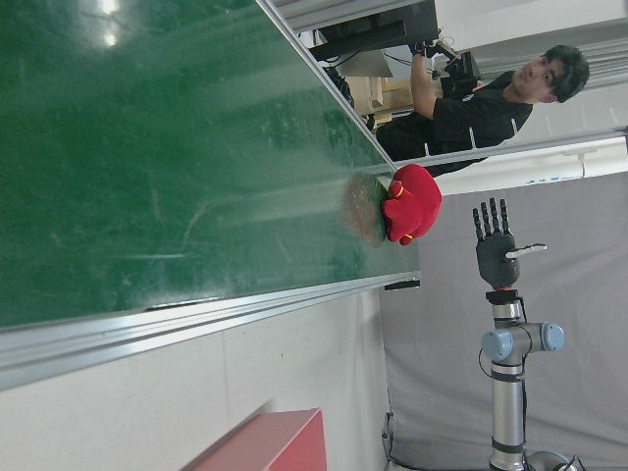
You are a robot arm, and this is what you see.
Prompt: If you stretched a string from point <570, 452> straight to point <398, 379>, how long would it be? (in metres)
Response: From point <570, 452> to point <398, 379> it is 0.626 m.

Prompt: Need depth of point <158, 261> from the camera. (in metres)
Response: The depth at point <158, 261> is 0.228 m.

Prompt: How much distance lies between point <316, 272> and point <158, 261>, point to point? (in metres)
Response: The distance from point <316, 272> to point <158, 261> is 0.257 m.

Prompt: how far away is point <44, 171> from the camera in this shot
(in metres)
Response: In this image, the depth of point <44, 171> is roughly 0.169 m.

